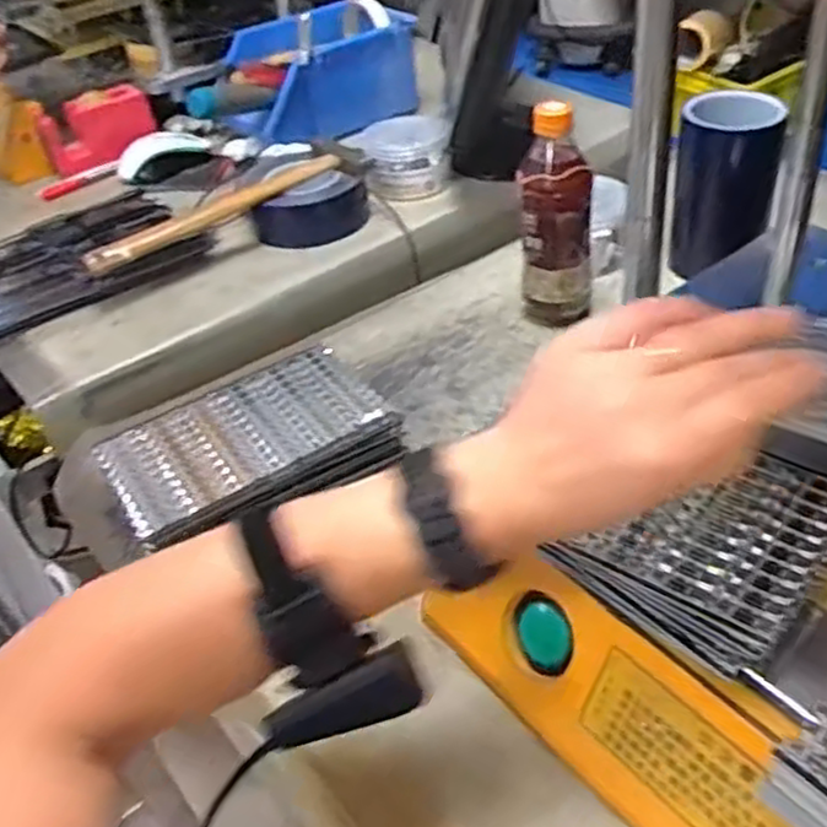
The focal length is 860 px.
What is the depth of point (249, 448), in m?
0.63
